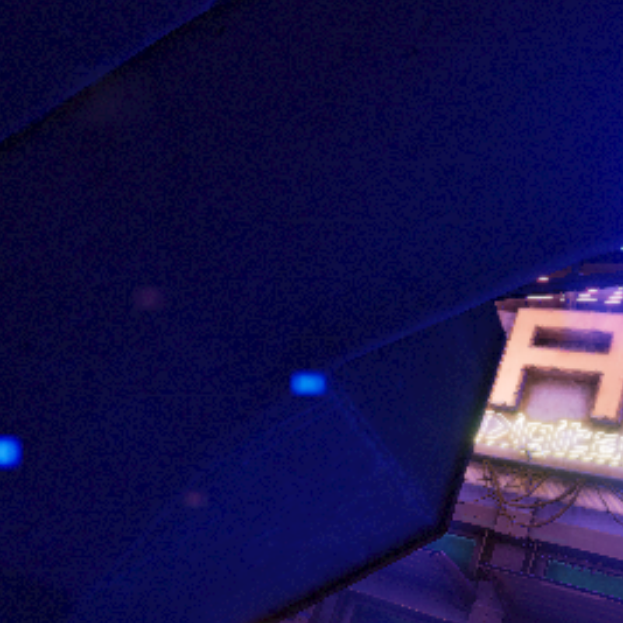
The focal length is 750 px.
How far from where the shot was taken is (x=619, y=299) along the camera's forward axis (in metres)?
25.0

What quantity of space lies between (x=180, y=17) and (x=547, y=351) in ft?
74.7

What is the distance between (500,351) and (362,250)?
6422 mm

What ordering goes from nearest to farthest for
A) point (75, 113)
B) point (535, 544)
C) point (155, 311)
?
point (75, 113) < point (155, 311) < point (535, 544)

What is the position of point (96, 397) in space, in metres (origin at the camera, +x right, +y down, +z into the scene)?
(-1.08, 0.44, 3.57)

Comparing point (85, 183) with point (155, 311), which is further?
point (155, 311)

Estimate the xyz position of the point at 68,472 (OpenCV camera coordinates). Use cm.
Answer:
(-127, 84, 366)

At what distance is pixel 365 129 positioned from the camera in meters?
3.30

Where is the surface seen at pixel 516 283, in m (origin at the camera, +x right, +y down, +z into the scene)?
(1.05, -0.11, 4.31)

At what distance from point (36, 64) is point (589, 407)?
74.6 ft

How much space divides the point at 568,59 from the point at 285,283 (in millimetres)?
1483

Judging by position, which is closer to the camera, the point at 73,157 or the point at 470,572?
the point at 73,157

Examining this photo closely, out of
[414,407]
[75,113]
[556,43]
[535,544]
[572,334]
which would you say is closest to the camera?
[75,113]

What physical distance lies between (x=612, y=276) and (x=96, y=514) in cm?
495

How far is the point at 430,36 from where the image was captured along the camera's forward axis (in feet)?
10.1

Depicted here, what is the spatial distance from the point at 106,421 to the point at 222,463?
2730 millimetres

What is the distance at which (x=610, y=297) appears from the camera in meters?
25.0

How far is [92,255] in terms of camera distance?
3151 millimetres

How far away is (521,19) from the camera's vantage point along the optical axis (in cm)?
313

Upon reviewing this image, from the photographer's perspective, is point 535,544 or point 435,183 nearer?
point 435,183

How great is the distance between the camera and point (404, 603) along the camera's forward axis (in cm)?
2246

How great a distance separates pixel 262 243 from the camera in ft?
11.9

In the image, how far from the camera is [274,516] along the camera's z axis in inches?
285
